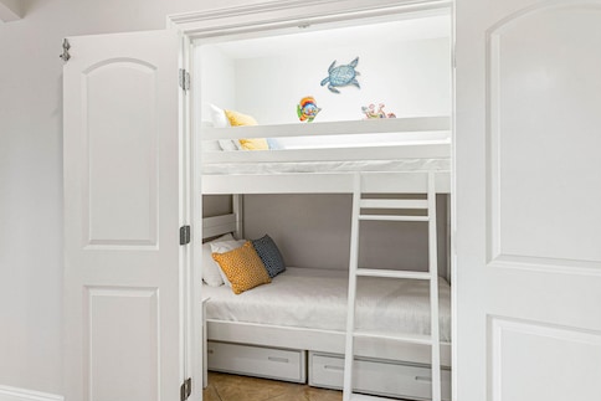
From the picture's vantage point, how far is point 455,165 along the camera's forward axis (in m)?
1.54

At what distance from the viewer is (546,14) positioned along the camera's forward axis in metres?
1.36

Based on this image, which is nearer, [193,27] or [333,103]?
[193,27]

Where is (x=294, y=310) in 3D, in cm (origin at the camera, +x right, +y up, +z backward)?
(-4, -76, -271)

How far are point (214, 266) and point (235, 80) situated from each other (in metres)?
2.24

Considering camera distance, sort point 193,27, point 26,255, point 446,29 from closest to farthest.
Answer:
point 193,27
point 26,255
point 446,29

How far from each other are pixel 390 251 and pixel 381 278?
23.2 inches

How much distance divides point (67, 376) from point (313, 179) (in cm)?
175

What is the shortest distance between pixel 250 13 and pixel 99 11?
889 millimetres

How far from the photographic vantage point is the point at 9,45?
237 cm

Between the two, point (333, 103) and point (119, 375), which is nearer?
point (119, 375)

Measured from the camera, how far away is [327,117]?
13.6 ft

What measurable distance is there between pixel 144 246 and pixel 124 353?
21.4 inches

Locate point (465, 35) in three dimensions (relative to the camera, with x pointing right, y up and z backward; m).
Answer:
(0.63, 0.63, -1.50)

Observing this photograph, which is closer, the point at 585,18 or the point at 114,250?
the point at 585,18

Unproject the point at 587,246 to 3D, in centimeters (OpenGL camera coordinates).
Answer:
(97, -15, -129)

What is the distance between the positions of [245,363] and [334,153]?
1.65 m

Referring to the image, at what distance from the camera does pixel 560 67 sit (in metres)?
1.33

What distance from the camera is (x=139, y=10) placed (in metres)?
2.09

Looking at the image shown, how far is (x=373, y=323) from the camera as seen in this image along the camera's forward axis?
8.26ft

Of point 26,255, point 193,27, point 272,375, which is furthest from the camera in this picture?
point 272,375

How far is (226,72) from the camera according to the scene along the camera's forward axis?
4362 mm

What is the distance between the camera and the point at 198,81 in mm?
2098
